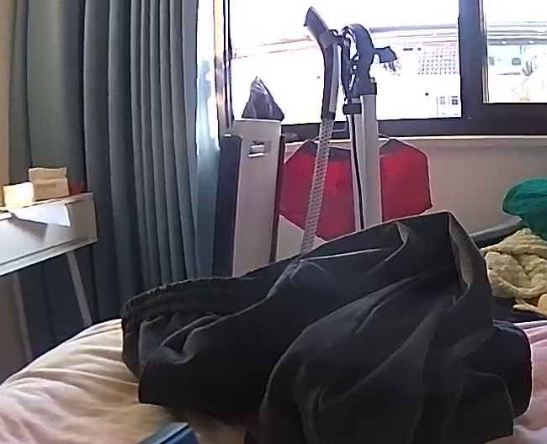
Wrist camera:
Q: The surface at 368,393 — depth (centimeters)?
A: 42.5 cm
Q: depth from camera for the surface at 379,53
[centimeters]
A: 117.7 cm
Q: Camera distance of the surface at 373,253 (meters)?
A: 0.575 m
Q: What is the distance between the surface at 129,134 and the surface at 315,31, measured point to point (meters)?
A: 0.915 m
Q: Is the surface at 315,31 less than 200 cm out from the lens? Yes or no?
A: Yes
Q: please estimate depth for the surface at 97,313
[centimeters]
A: 210.7 cm
